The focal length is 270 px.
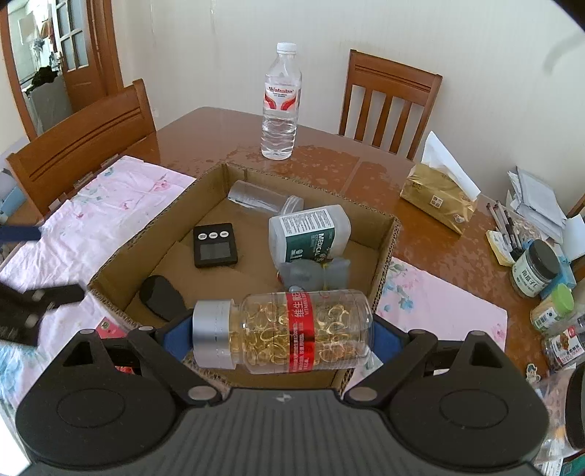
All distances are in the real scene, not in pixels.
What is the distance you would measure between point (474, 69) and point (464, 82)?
8.1cm

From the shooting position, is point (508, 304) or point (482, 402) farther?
point (508, 304)

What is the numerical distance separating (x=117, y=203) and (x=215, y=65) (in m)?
1.205

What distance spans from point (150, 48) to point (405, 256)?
6.072 feet

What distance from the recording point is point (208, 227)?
342 millimetres

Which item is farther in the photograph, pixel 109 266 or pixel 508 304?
pixel 508 304

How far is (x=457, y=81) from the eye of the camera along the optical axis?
76.4 cm

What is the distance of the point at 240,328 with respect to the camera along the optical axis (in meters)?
0.115

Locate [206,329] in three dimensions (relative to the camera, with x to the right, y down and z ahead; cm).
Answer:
(-3.4, 3.4, 11.2)

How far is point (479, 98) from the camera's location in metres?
0.760

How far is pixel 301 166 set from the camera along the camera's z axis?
488 mm

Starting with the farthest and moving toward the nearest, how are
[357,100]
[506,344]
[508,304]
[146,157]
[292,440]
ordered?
[357,100], [146,157], [508,304], [506,344], [292,440]

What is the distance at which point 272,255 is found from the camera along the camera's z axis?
32.5cm

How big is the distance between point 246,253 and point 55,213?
0.406 meters

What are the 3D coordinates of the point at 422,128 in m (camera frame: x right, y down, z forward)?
(0.558, -0.499, 0.924)

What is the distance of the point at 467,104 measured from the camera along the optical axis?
2.657ft

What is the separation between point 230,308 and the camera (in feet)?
0.398

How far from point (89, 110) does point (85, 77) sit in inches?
69.17

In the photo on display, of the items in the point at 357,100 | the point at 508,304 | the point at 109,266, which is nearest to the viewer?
the point at 109,266

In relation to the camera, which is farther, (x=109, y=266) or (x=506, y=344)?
(x=506, y=344)

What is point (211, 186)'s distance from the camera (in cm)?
36.0

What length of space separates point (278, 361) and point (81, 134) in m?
0.657

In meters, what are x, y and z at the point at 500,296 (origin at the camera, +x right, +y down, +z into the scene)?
(0.336, 0.069, 0.321)
